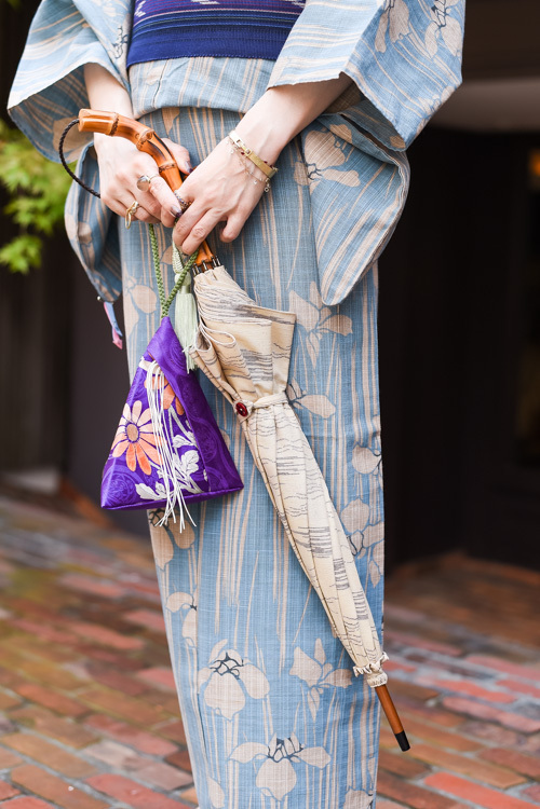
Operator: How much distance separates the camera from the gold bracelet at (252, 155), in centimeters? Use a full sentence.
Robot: The camera is separated from the gold bracelet at (252, 155) by 156.6 centimeters.
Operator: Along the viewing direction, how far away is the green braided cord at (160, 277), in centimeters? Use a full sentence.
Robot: The green braided cord at (160, 277) appears at a camera distance of 166.8 centimeters.
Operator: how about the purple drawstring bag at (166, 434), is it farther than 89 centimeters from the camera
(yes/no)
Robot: Yes
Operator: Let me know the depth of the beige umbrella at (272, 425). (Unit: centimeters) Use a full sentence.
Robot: From the viewpoint of this photo, the beige umbrella at (272, 425) is 160.2 centimeters away.
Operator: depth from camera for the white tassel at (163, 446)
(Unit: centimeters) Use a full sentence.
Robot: The camera sees the white tassel at (163, 446) at a depth of 159.2 centimeters.
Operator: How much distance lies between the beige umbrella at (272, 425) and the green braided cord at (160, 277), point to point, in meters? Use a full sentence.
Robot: The distance of the beige umbrella at (272, 425) from the green braided cord at (160, 277) is about 0.216 meters.
